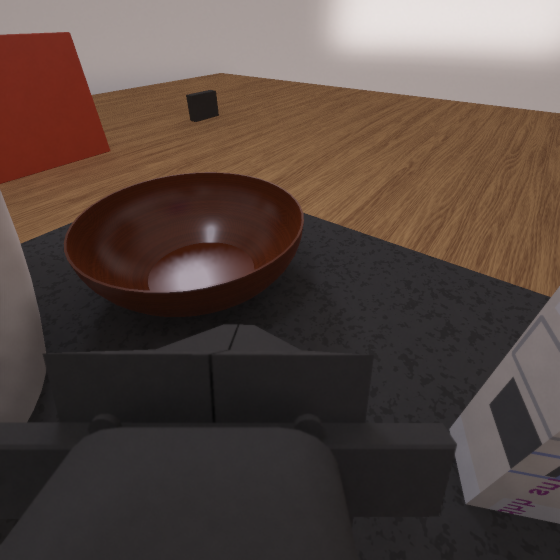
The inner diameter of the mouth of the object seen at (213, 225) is 14 cm.
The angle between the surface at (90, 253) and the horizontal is 63 degrees.
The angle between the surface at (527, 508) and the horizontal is 90 degrees.
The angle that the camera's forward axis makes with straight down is 49 degrees.
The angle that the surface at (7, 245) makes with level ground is 80 degrees.
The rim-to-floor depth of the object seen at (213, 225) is 5 cm.
